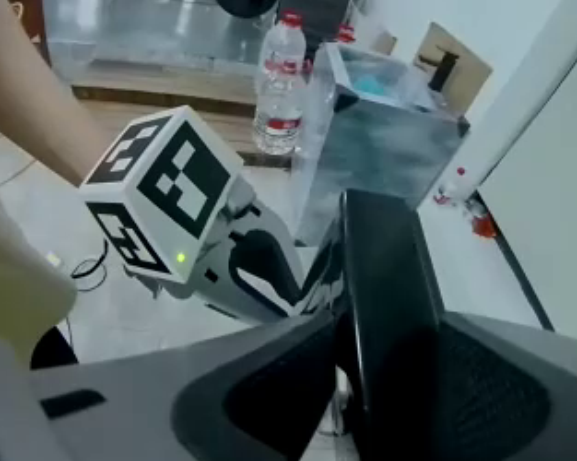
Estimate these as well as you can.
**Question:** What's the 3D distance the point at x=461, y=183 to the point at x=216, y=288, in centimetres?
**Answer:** Looks like 113.0 cm.

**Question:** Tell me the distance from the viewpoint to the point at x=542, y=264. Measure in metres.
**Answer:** Close to 0.723 m.

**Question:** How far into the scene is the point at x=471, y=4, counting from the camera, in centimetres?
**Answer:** Around 74.3 cm.

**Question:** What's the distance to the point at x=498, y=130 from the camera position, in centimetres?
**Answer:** Its depth is about 77.9 cm.

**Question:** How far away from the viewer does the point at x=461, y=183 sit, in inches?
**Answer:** Roughly 39.8 in.

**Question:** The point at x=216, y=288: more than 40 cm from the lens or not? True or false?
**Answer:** false

